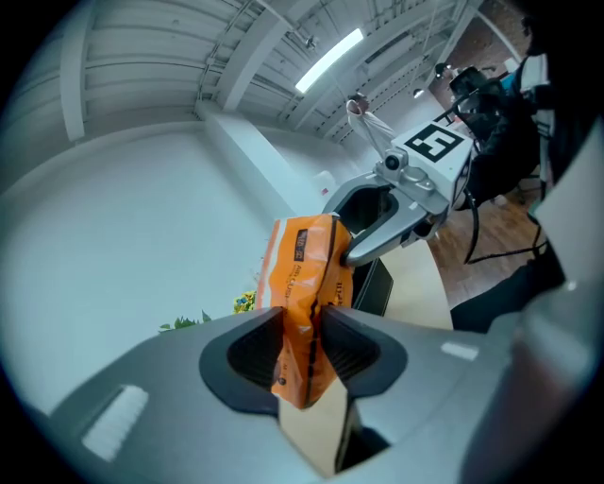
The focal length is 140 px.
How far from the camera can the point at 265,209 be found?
4.228 feet

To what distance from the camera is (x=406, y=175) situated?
0.13 metres

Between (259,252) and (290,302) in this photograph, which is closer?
(290,302)

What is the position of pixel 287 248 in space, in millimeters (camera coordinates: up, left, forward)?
(-7, 13, 131)

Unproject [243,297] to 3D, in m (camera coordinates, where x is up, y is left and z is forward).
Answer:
(-0.233, 0.236, 0.540)

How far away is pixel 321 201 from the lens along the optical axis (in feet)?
5.03

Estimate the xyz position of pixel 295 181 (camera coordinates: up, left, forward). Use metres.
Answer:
(0.616, 0.058, 1.401)

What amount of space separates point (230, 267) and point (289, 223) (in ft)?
3.12

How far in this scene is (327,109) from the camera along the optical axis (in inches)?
112.73

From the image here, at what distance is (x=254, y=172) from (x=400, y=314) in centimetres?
133.6

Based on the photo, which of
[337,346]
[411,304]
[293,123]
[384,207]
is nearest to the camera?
[337,346]

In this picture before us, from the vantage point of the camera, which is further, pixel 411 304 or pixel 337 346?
pixel 411 304

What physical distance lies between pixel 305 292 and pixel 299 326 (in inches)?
1.18

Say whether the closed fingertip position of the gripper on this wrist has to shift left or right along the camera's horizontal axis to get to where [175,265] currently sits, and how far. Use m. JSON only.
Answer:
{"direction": "left", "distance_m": 0.778}

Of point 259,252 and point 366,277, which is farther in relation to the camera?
point 259,252

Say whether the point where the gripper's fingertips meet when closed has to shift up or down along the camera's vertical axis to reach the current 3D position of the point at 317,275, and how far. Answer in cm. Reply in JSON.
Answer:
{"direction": "up", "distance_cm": 2.4}

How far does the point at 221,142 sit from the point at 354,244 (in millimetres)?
1631

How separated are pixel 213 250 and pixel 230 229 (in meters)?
0.21

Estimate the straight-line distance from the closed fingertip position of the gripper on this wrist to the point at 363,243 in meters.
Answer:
0.07

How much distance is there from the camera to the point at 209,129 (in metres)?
1.10

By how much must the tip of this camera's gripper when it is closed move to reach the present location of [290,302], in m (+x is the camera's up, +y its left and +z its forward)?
(0.000, 0.018, 0.006)

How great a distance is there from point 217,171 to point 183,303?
3.636 ft

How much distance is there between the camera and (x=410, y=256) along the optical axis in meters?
0.38

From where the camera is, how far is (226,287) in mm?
863

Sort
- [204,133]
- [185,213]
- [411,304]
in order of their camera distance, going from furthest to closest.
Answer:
[204,133], [185,213], [411,304]

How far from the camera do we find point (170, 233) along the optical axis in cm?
72.3

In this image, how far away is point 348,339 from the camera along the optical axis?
8.0cm
